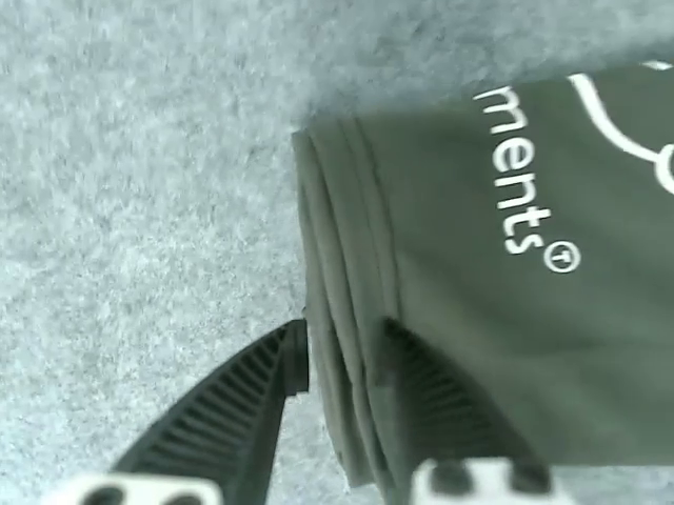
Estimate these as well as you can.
distance the spot at (613, 376) to the black shirt at (506, 348): 4 cm.
depth to the black shirt at (506, 348): 16 cm.
closest to lens, the spot at (489, 439) or the spot at (86, 87): The spot at (489, 439).
the spot at (453, 327) range from camera: 16 cm.
Distance (the spot at (489, 439), the spot at (135, 40)): 19 cm.
camera depth of the spot at (396, 49): 18 cm.
spatial distance the spot at (453, 327) to the spot at (396, 49): 11 cm.
